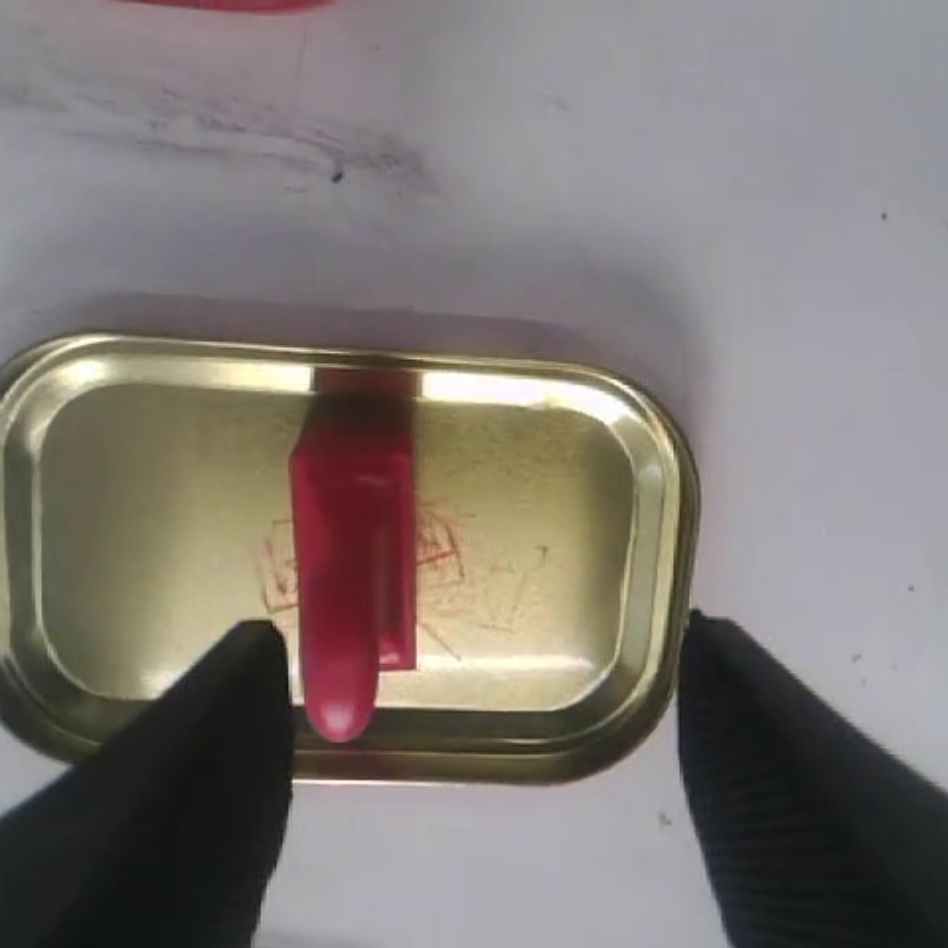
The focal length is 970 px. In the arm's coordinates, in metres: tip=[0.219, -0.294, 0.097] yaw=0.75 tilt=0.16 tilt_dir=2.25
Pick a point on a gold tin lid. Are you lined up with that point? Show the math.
Gold tin lid: at (123, 465)
Going straight down, the gripper lands at: (477, 519)
Offset right in the image ≈ -0.067 m
Offset up in the image ≈ 0.012 m
Image right, in the arm's axes = (cos(yaw), sin(yaw)) = (cos(0.75), sin(0.75)) = (0.732, 0.682)
Image up, in the arm's axes = (-sin(yaw), cos(yaw)) = (-0.682, 0.732)
Move = offset right · image right + offset up · image up = -0.067 · (0.732, 0.682) + 0.012 · (-0.682, 0.732) = (-0.057, -0.037) m
Goal = tip + move = (0.219, -0.294) + (-0.057, -0.037) = (0.162, -0.331) m
Distance to move = √((-0.057)² + (-0.037)²) = 0.068 m
Lined up (within 0.02 m)? 0.068 ≥ 0.02, so no
